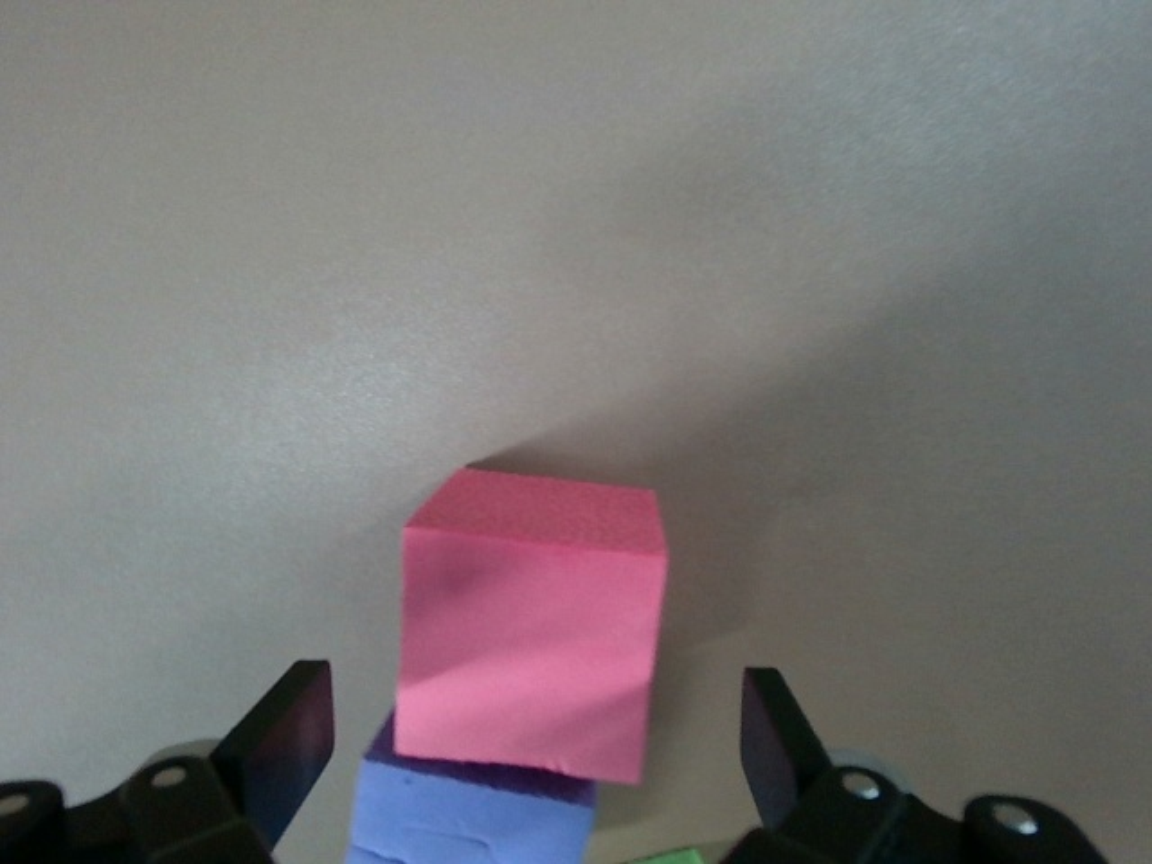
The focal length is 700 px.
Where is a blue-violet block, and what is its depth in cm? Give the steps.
Pixel: (479, 819)
Opposite edges: (356, 789), (593, 824)
Apparent span = sqrt((593 - 356)^2 + (824 - 789)^2) = 240 px
Real span: about 6.0 cm
Distance = focal length * real span / apparent span = 700 * 6.0 / 240 = 17.5 cm
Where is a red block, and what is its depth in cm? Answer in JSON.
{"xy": [533, 621], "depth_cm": 16.1}
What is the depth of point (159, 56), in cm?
19.9
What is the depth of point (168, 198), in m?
0.206
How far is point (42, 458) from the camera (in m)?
0.224
